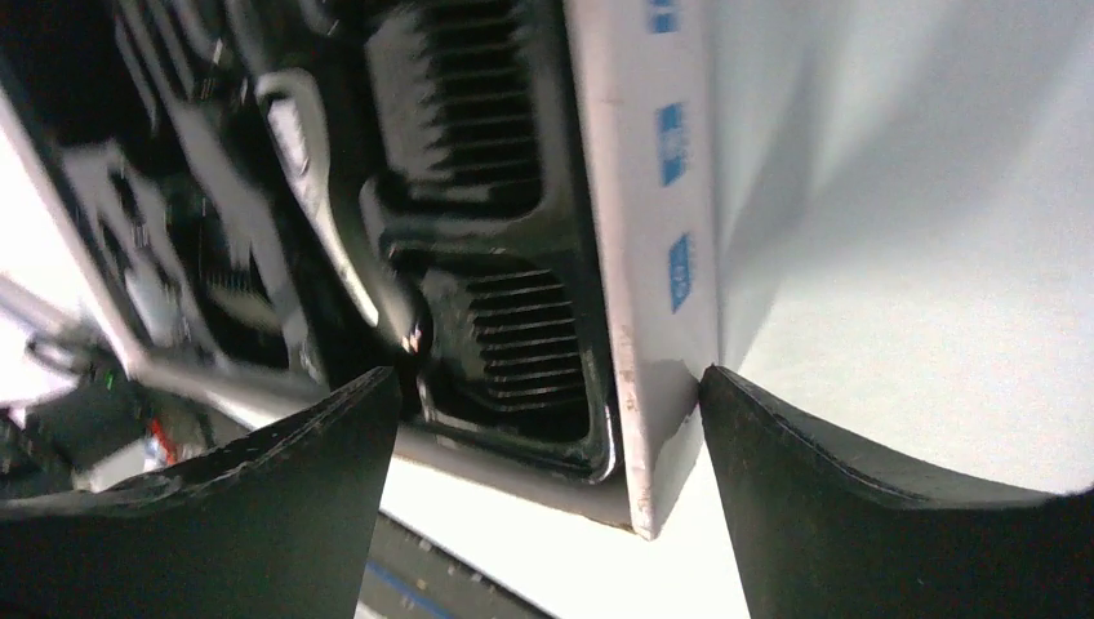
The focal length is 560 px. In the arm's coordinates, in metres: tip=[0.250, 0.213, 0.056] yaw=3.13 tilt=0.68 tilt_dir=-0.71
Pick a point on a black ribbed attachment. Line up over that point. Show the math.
Black ribbed attachment: pixel (449, 70)
Where the gripper would land: (549, 375)
Error right in the image ≈ -0.014 m
Error up in the image ≈ 0.076 m
Image right, in the arm's axes = (cos(yaw), sin(yaw)) = (cos(3.13), sin(3.13)) = (-1.000, 0.012)
Image up, in the arm's axes = (-sin(yaw), cos(yaw)) = (-0.012, -1.000)
Move = error right × image right + error up × image up = -0.014 × (-1.000, 0.012) + 0.076 × (-0.012, -1.000) = (0.013, -0.076) m
New position = tip + move = (0.250, 0.213) + (0.013, -0.076) = (0.263, 0.137) m
Length of the move = √(0.013² + (-0.076)²) = 0.077 m
Lined up before the move (within 0.02 m)? 0.077 ≥ 0.02, so no
